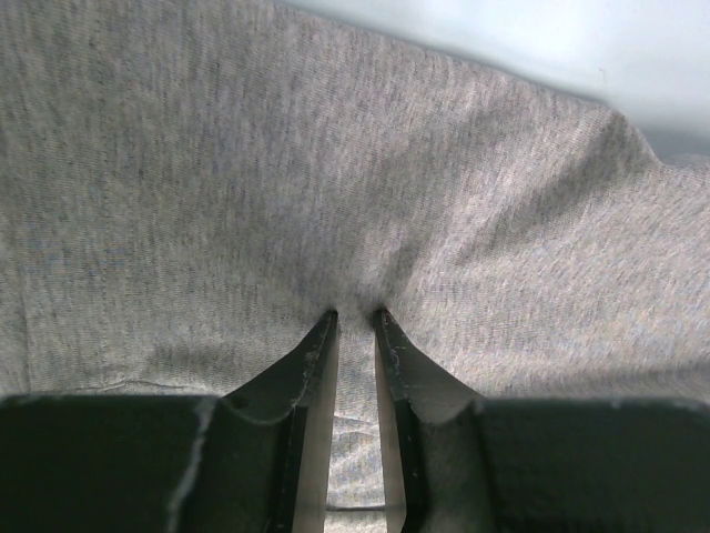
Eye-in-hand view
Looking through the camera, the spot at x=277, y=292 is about 5.2in away.
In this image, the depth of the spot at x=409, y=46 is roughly 4.2in.
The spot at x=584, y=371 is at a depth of 7.1in.
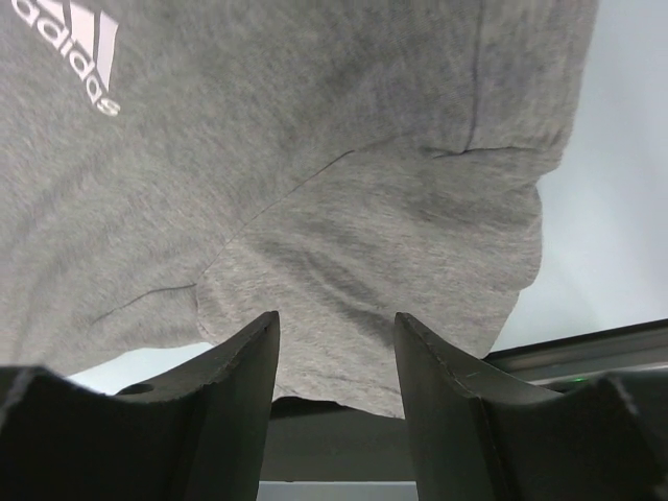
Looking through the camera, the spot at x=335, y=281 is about 8.1in away.
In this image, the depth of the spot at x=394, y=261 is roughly 7.4in.
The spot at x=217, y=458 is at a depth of 3.0in.
